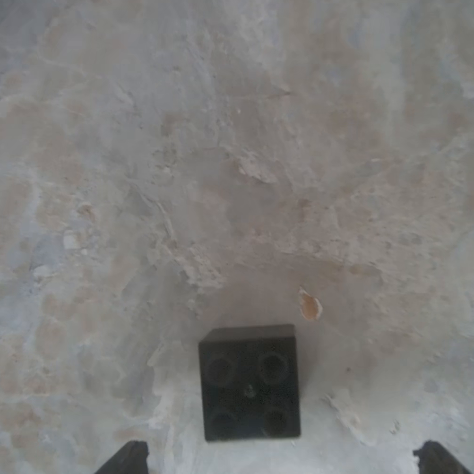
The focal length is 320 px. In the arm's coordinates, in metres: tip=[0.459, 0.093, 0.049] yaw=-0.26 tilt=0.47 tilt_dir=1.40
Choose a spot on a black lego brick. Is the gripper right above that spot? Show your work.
Black lego brick: pixel (248, 357)
Where the gripper would land: (283, 437)
Error right in the image ~ -0.012 m
Error up in the image ~ 0.025 m
Image right, in the arm's axes = (cos(yaw), sin(yaw)) = (cos(-0.26), sin(-0.26)) = (0.966, -0.257)
Image up, in the arm's axes = (-sin(yaw), cos(yaw)) = (0.257, 0.966)
Move = error right * image right + error up * image up = -0.012 * (0.966, -0.257) + 0.025 * (0.257, 0.966) = (-0.005, 0.027) m
Goal = tip + move = (0.459, 0.093) + (-0.005, 0.027) = (0.454, 0.120) m
Length of the move = sqrt((-0.005)**2 + 0.027**2) = 0.027 m
Lined up (within 0.02 m)? 0.027 >= 0.02, so no
